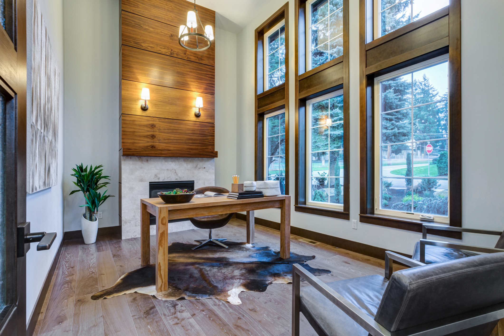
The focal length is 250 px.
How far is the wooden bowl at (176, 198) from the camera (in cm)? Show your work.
Endpoints: (157, 194), (194, 195)
Physical size ≈ 32.8 cm
Size in the image = √((194 − 157)² + (195 − 194)²) = 37 px
Depth = focal length × physical size ÷ size in the image = 250 × 32.8 ÷ 37 = 221.6 cm
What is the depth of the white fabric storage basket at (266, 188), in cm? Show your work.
Endpoints: (256, 189), (280, 188)
Physical size ≈ 27.1 cm
Size in the image = √((280 − 256)² + (189 − 188)²) = 24 px
Depth = focal length × physical size ÷ size in the image = 250 × 27.1 ÷ 24 = 282.3 cm
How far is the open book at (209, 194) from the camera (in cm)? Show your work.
Endpoints: (194, 195), (228, 193)
Physical size ≈ 39.3 cm
Size in the image = √((228 − 194)² + (195 − 193)²) = 34 px
Depth = focal length × physical size ÷ size in the image = 250 × 39.3 ÷ 34 = 289.0 cm
